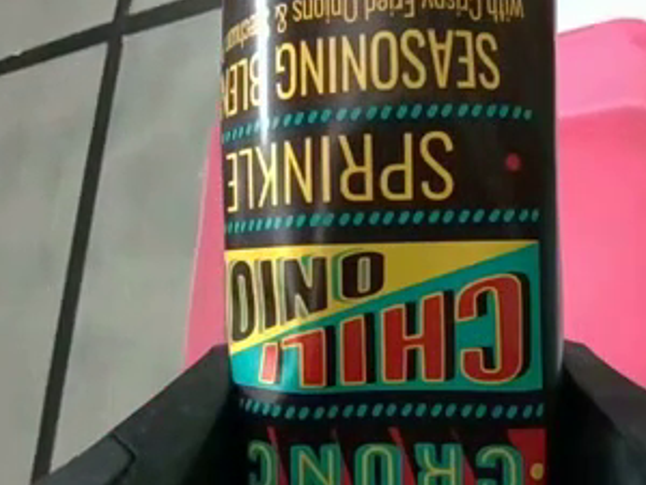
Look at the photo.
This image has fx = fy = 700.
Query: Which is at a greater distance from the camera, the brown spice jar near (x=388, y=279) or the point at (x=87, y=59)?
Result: The point at (x=87, y=59).
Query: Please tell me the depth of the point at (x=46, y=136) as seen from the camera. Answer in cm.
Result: 217.8 centimetres.
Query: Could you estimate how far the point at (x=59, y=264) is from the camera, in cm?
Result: 197.4 centimetres.
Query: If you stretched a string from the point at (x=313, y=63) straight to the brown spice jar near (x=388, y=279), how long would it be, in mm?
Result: 26 millimetres.
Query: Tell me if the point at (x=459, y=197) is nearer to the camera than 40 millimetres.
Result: No.
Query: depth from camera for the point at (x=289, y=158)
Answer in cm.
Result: 8.1 centimetres.
